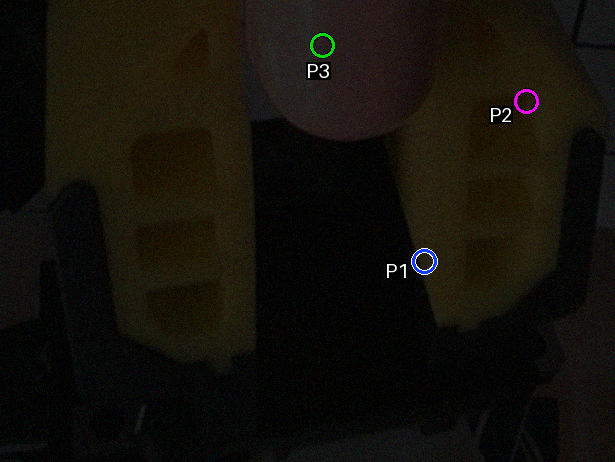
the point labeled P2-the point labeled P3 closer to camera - the point labeled P3
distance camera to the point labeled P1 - 13.1 centimeters
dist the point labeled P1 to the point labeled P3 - 5.9 centimeters
